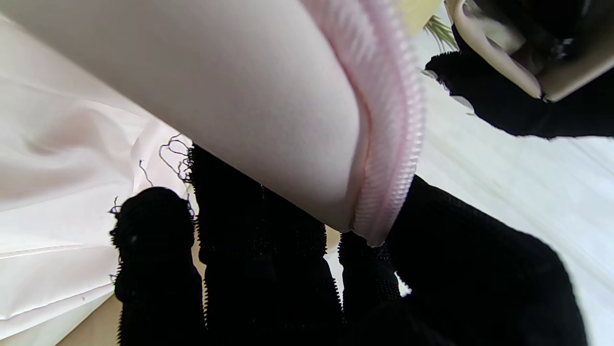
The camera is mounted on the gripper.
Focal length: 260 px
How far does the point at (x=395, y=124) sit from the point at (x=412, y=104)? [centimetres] Roughly 0.6 centimetres
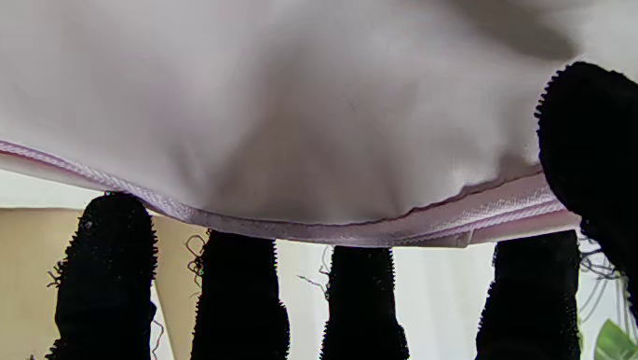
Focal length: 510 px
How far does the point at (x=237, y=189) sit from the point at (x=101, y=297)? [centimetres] Roughly 3.8 centimetres
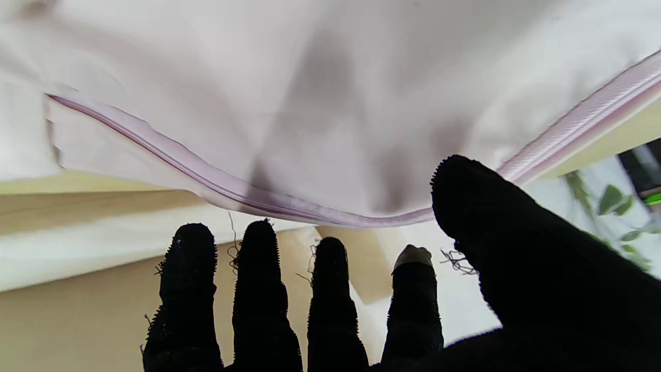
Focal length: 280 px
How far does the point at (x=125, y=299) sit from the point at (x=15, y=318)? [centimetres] Roughly 8.4 centimetres
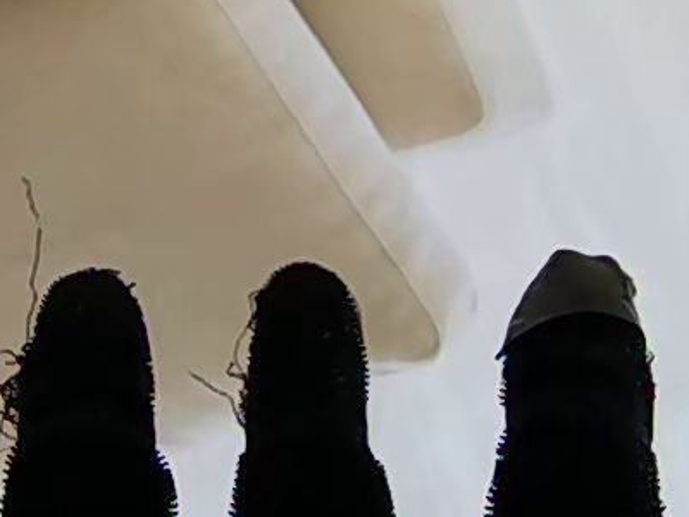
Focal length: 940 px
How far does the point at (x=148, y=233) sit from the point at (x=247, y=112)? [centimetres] Roughly 7.3 centimetres
